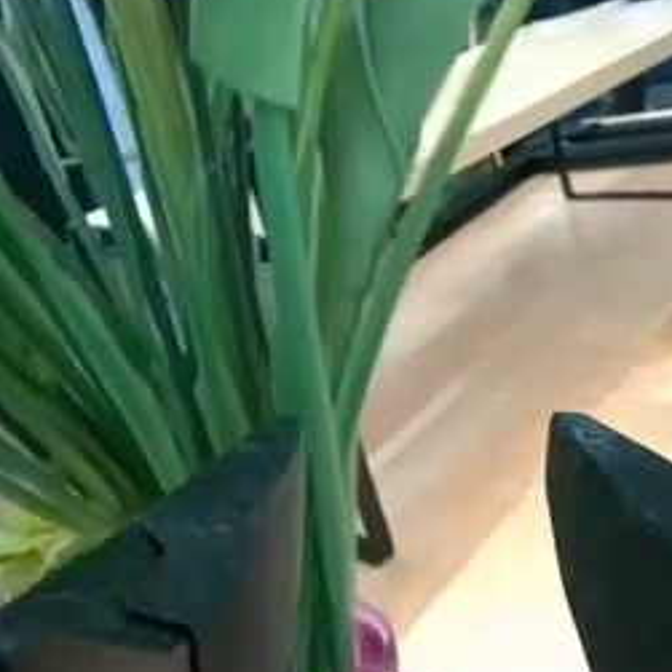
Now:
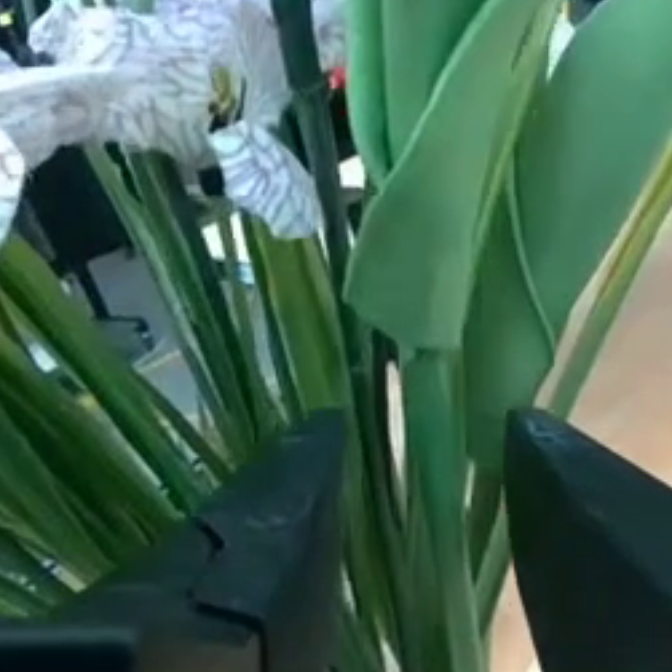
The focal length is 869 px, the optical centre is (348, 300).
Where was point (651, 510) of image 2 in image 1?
on the gripper
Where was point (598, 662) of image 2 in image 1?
on the gripper
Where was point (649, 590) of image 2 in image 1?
on the gripper
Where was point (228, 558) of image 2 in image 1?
on the gripper
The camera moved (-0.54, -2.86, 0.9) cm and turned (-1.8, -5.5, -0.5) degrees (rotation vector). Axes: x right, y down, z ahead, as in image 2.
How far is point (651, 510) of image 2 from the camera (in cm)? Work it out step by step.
Match in image 1: it moves with the camera, so can't triangulate
Depth by eye ≈ 7.5 cm
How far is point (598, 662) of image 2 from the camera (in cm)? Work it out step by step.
Match in image 1: it moves with the camera, so can't triangulate
Depth by eye ≈ 7.7 cm
